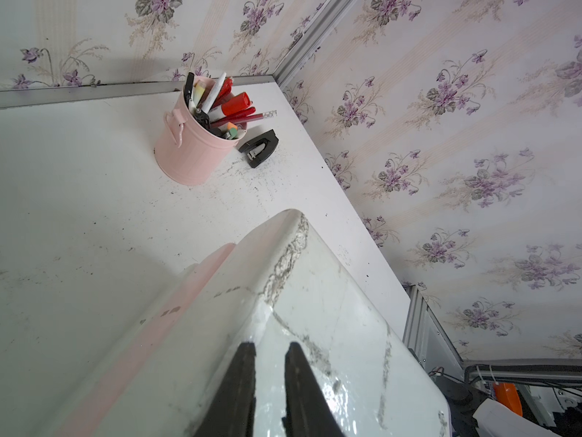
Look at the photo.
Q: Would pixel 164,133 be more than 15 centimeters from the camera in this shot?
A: yes
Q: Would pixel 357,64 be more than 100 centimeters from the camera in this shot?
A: no
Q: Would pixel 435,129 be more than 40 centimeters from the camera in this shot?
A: yes
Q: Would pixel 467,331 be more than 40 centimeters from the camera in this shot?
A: yes
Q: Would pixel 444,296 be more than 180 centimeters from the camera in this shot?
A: no
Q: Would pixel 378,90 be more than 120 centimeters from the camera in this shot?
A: no
